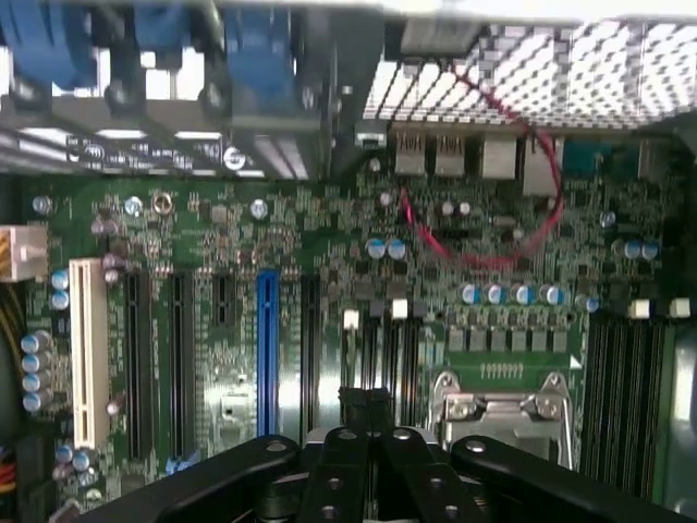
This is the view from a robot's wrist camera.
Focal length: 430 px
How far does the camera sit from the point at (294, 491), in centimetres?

9.5 cm.

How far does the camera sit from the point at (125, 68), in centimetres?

9.2 cm.

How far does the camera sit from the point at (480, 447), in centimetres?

10.1 cm.

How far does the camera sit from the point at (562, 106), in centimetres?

14.0 cm.

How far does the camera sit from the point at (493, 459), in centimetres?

9.6 cm.

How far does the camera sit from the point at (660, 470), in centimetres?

22.3 cm.

